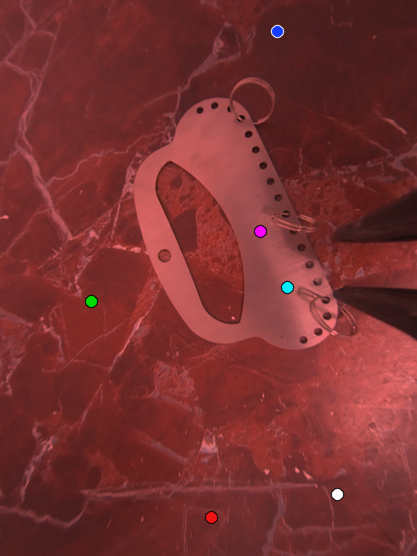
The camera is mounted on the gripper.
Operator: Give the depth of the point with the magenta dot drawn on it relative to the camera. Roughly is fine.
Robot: 132 mm
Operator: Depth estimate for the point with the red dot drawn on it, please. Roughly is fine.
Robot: 146 mm
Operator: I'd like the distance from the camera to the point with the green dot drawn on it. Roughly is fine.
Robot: 157 mm
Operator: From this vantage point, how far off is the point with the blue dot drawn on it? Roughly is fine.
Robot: 127 mm
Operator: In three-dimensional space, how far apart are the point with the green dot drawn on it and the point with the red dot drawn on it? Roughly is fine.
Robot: 147 mm
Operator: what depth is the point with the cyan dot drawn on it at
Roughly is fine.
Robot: 130 mm
